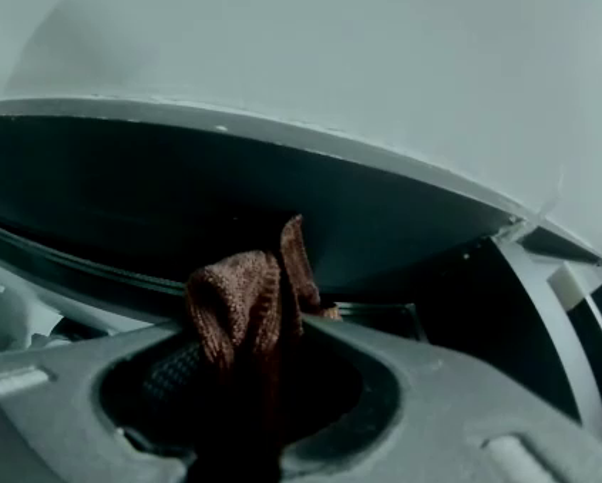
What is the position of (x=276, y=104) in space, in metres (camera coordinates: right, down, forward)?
(-0.010, -0.066, 0.092)

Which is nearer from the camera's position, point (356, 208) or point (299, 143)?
point (299, 143)

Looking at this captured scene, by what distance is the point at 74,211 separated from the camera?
0.078m

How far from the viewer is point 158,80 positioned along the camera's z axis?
71 millimetres

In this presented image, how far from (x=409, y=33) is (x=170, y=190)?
13.8cm

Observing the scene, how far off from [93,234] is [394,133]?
7.34 inches

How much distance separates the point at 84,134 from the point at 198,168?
0.176ft

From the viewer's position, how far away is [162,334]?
7.4 cm

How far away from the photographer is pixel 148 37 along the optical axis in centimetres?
5.5

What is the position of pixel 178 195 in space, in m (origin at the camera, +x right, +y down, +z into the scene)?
(-0.053, -0.019, 0.082)

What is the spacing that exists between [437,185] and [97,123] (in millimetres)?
153

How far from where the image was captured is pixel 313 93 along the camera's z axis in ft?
0.296

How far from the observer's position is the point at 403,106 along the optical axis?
10.0 cm

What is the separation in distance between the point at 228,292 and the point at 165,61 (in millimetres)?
111

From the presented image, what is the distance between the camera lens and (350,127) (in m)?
0.105

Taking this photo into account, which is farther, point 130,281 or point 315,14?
point 130,281

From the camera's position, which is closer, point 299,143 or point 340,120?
point 299,143

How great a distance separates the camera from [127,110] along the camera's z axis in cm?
6.1

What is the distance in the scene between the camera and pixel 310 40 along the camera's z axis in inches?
2.86

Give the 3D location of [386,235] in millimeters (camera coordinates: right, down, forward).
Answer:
(46, -2, 116)

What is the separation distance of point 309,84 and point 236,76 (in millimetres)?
35
